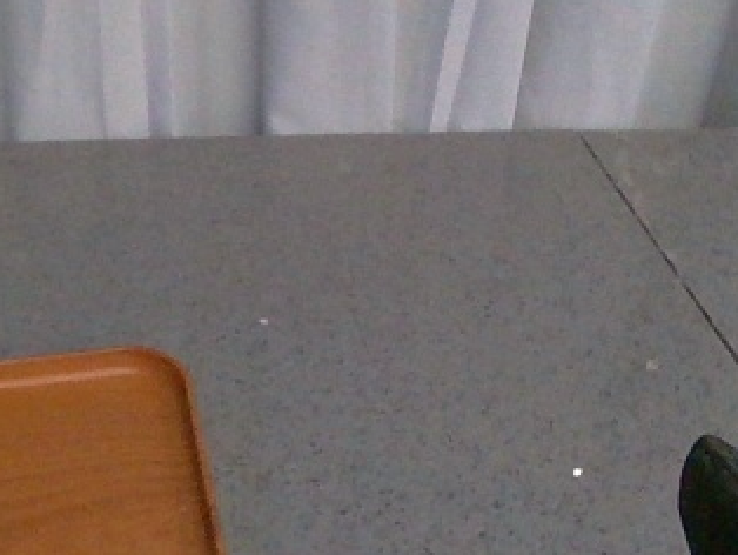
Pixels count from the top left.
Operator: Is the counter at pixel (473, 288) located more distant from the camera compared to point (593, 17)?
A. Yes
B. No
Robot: B
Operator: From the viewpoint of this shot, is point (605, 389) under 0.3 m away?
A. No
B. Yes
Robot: A
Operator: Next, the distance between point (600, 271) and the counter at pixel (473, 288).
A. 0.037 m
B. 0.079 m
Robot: B
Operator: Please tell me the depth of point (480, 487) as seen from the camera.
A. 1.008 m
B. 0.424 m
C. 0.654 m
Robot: B
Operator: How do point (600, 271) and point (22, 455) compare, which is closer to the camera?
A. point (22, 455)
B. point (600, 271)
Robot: A
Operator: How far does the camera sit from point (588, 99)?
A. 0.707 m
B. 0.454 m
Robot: A
